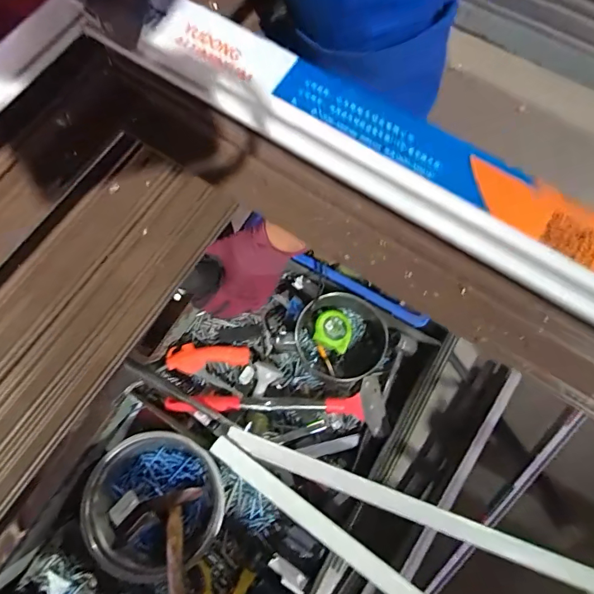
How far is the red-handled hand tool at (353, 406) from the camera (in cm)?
70.2
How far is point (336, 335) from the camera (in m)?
0.674
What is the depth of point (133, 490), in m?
0.626
